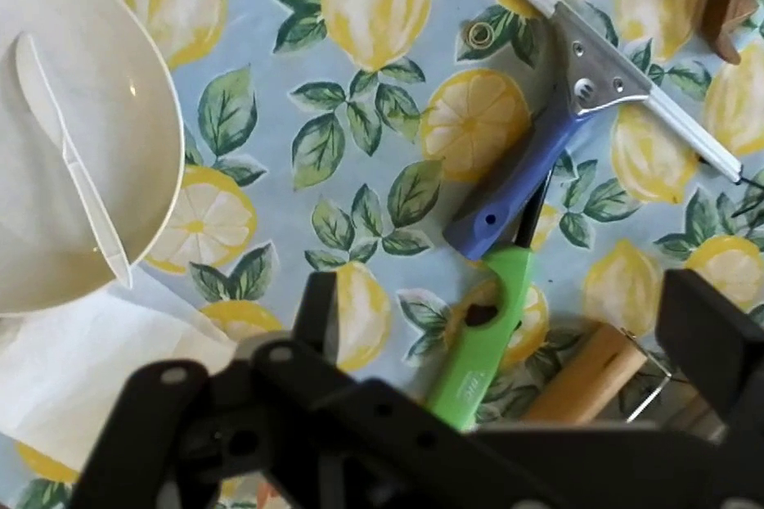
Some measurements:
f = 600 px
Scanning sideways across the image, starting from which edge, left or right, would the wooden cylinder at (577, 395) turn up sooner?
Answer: right
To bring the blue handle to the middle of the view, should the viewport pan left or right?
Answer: right
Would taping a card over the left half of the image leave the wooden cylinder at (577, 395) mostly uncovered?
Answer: yes
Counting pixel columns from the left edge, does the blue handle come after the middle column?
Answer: yes
